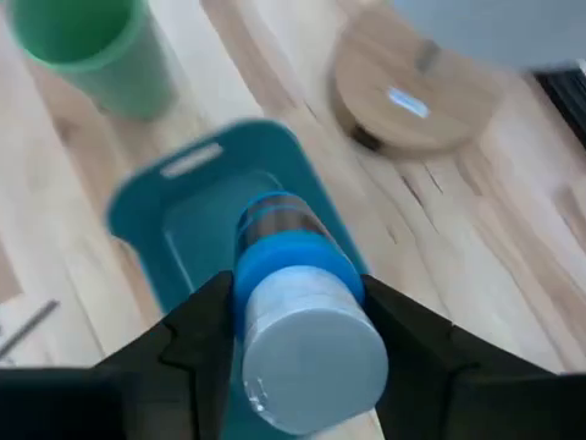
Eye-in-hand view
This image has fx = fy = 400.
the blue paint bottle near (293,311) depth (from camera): 7 cm
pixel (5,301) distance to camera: 33 cm
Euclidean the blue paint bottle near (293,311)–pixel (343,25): 36 cm
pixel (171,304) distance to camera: 30 cm
